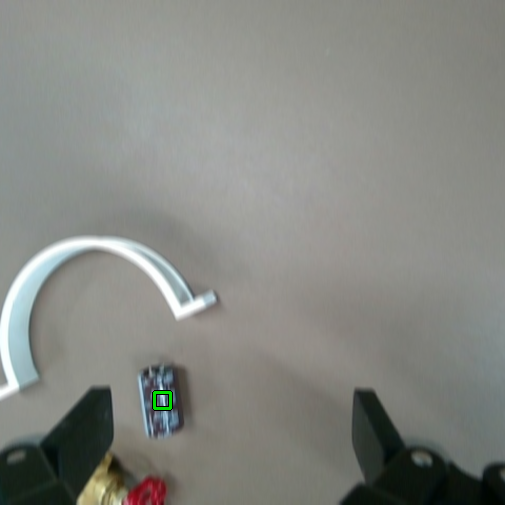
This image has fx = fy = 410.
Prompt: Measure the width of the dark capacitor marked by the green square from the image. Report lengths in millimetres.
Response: 28

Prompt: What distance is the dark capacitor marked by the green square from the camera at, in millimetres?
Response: 301

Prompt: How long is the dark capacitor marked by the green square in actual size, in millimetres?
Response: 52

